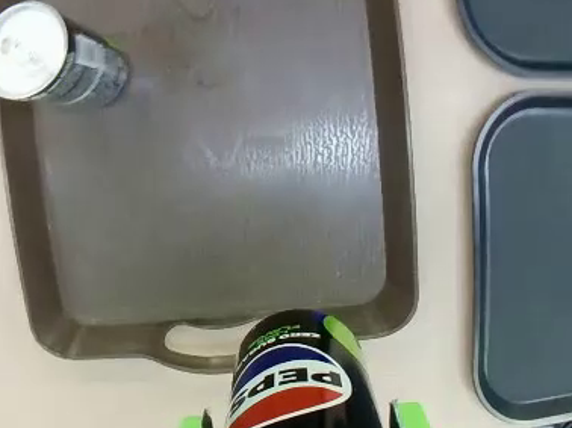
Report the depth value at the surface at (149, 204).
I'd estimate 38.8 centimeters.
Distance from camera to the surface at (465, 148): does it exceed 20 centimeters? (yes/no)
Yes
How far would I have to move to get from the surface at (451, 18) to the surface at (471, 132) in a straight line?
My estimate is 8.4 centimeters.
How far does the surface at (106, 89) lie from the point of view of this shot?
Depth: 34.2 centimeters.
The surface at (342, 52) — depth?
About 37.3 centimeters from the camera.
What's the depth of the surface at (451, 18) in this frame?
37.2 centimeters or so.
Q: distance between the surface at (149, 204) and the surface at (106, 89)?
I get 9.0 centimeters.
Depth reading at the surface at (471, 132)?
The depth is 38.3 centimeters.
